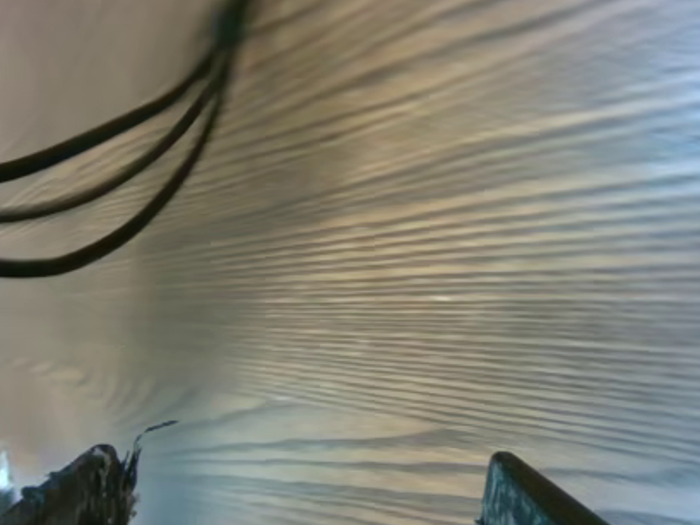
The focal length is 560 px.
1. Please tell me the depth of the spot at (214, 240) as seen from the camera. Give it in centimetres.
It's 27.3 cm away.
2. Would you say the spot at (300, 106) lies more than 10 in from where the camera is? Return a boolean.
false
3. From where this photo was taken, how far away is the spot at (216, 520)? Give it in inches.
Estimated at 13.0 in.
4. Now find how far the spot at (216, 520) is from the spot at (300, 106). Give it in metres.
Approximately 0.255 m.
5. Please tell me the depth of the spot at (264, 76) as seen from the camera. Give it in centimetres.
Roughly 22.5 cm.
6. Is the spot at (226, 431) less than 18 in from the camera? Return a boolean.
true
